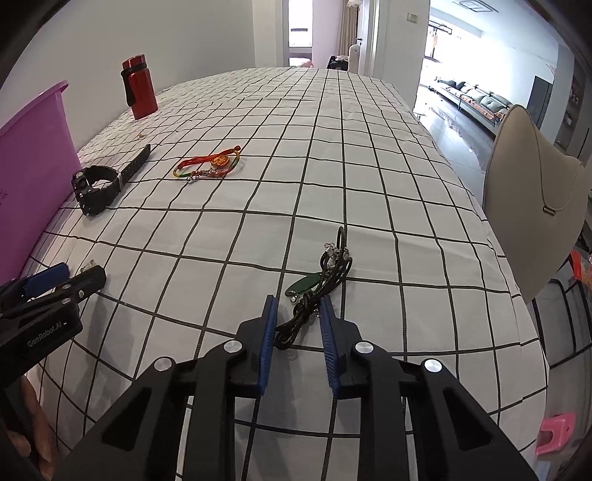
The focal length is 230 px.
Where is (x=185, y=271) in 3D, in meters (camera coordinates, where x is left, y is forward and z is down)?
(0.076, 0.143, 0.013)

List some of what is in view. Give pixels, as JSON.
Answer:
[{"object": "beige necklace bust", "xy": [537, 192]}, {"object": "black cord necklace", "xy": [322, 285]}, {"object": "watch", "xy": [100, 183]}]

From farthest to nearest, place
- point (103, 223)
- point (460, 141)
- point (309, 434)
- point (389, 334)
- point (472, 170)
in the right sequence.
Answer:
point (460, 141) > point (472, 170) > point (103, 223) > point (389, 334) > point (309, 434)

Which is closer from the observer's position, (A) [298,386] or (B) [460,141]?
(A) [298,386]

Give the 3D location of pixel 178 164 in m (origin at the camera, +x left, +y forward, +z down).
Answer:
(0.141, 0.230, -0.105)

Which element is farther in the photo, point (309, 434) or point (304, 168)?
point (304, 168)

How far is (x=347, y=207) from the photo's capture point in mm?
181

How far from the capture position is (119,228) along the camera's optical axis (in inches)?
6.66

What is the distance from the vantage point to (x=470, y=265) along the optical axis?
0.474 ft

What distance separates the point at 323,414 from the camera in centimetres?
9.3

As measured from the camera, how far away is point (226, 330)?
0.393 feet

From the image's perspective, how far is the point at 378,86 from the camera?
20.70 inches

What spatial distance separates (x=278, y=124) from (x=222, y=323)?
0.280 meters

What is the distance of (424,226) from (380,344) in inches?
4.28

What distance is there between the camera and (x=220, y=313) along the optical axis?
0.126 metres

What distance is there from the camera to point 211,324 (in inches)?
4.77

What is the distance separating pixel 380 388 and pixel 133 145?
0.456 meters

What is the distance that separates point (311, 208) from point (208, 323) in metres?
0.115
